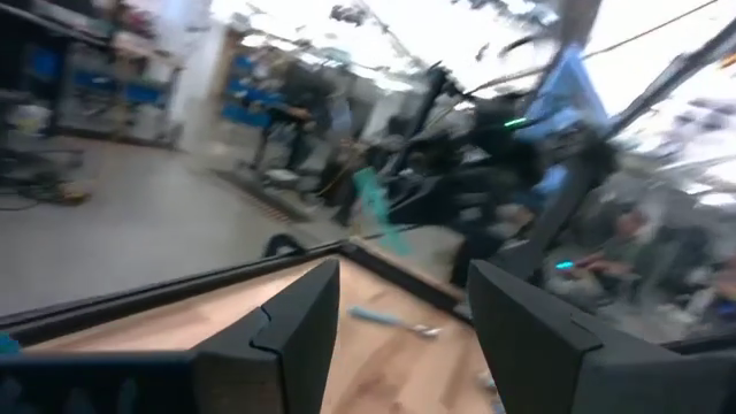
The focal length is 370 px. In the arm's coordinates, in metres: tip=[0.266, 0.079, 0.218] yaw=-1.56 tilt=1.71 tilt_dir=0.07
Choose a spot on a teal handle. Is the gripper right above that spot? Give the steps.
Teal handle: pixel (380, 213)
Spot straight below the gripper: below the picture
Offset right in the picture: about 0.014 m
Offset up in the picture: about 0.304 m
Picture right, in the arm's axes = (cos(yaw), sin(yaw)) = (cos(-1.56), sin(-1.56)) = (0.011, -1.000)
Picture up, in the arm's axes = (-sin(yaw), cos(yaw)) = (1.000, 0.011)
Move = offset right * picture right + offset up * picture up = 0.014 * (0.011, -1.000) + 0.304 * (1.000, 0.011) = (0.304, -0.011) m
New position = tip + move = (0.266, 0.079) + (0.304, -0.011) = (0.570, 0.068) m
Length of the move = sqrt(0.304^2 + (-0.011)^2) = 0.304 m
Lined up (within 0.02 m)? 0.304 >= 0.02, so no
